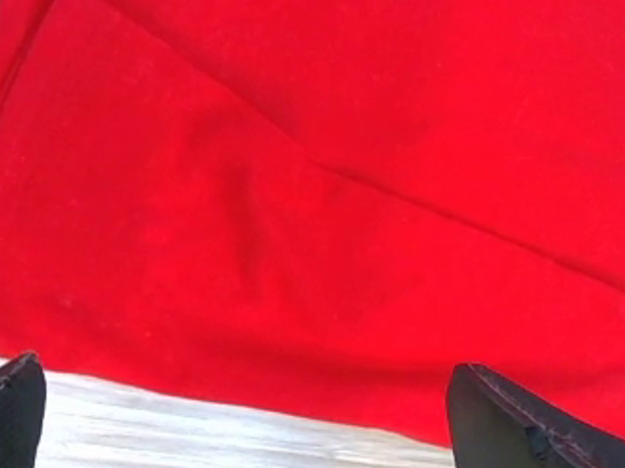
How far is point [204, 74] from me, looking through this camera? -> 31.2 centimeters.
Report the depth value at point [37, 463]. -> 29.6 centimeters.
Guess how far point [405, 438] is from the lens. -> 37.7 centimeters.
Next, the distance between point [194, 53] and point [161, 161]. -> 4.6 centimeters.
